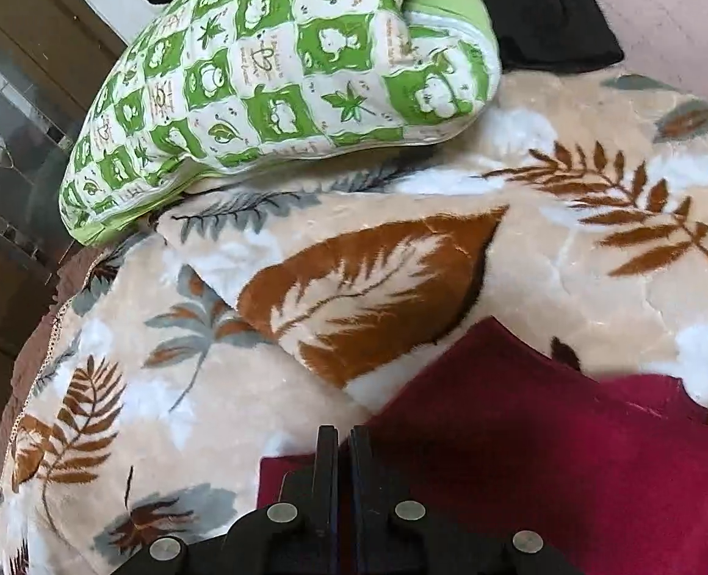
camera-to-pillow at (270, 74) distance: 20 cm
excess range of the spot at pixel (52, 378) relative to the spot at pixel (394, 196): 11 cm
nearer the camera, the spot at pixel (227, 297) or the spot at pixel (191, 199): The spot at pixel (227, 297)
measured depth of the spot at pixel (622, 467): 10 cm
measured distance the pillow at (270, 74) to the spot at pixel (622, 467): 26 cm
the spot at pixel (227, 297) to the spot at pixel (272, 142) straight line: 11 cm
